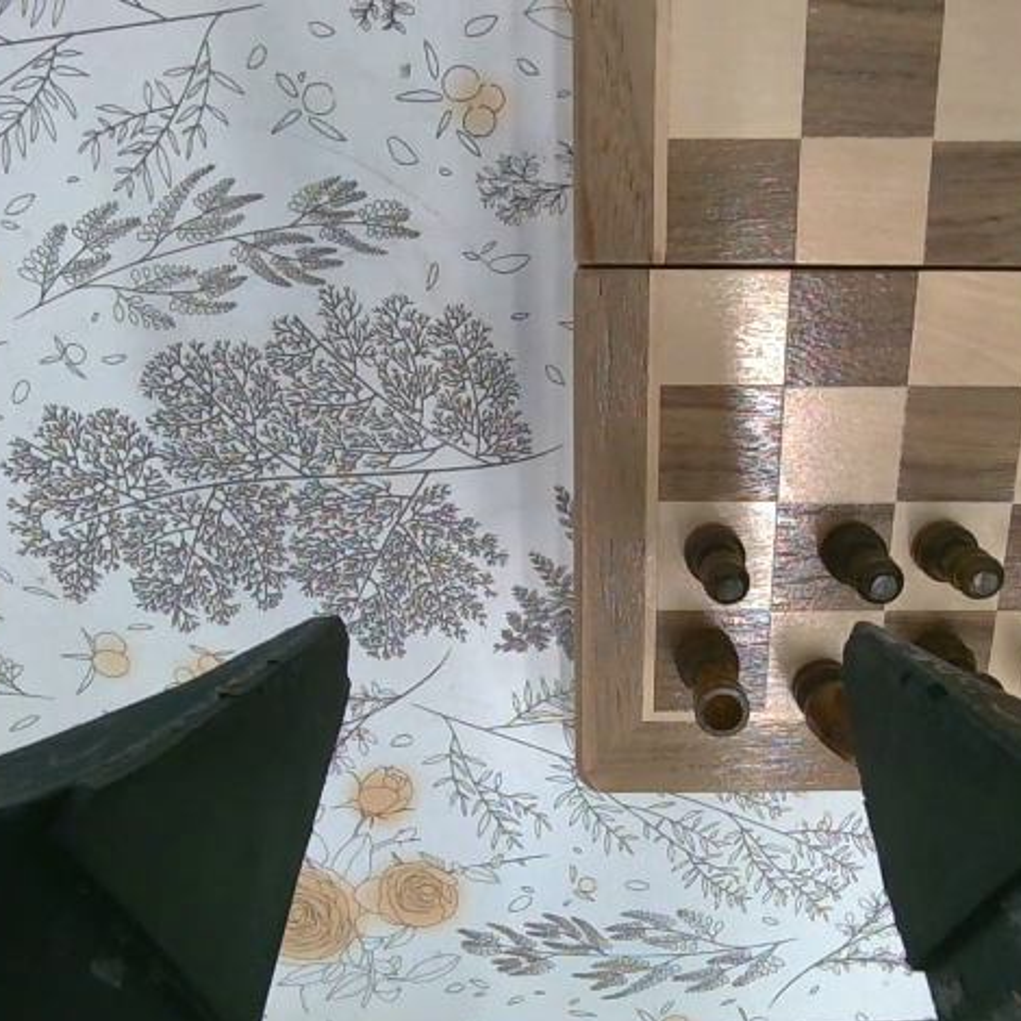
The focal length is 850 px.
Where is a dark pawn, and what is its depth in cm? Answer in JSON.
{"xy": [854, 555], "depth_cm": 20.8}
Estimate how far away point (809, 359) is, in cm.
20.8
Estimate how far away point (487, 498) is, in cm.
24.4
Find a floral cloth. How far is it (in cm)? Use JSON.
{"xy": [237, 324], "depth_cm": 23.1}
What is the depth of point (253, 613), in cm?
25.4
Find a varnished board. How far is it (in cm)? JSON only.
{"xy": [774, 131], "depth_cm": 19.4}
